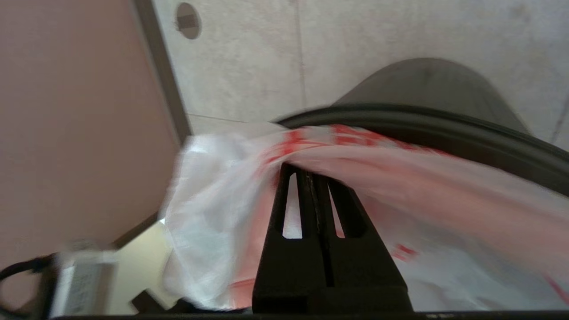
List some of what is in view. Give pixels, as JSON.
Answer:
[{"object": "bin", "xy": [426, 111]}]

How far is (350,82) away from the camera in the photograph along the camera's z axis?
0.396m

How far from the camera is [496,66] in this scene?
297 mm

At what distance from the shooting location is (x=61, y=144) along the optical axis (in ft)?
1.479

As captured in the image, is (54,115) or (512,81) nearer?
(512,81)

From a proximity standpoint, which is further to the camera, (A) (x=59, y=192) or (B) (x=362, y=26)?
(A) (x=59, y=192)

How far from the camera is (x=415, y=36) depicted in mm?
325

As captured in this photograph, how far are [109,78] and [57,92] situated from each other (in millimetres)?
82

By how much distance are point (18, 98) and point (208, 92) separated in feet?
0.929

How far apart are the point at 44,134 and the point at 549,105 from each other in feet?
2.136

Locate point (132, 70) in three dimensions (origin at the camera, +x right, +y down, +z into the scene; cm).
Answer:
(-28.0, -16.7, 52.4)

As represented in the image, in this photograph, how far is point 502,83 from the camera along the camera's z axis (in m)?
0.300

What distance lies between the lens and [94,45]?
0.464 m

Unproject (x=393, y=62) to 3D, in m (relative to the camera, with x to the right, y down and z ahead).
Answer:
(0.135, -0.122, 0.353)

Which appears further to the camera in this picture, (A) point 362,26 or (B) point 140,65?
(B) point 140,65

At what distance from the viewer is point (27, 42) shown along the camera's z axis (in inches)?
15.59

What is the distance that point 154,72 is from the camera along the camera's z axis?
56.0 cm

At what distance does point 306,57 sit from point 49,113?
1.305 feet
